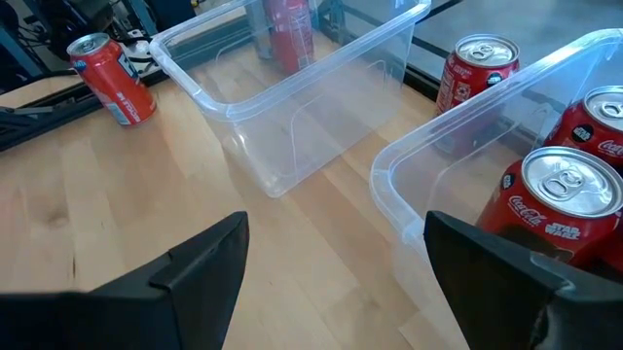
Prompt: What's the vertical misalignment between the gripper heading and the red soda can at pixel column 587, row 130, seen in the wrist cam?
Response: 0.7 cm up.

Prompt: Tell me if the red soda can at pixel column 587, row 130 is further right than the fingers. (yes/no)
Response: Yes.

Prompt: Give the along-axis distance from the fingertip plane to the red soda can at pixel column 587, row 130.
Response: About 12.9 cm.

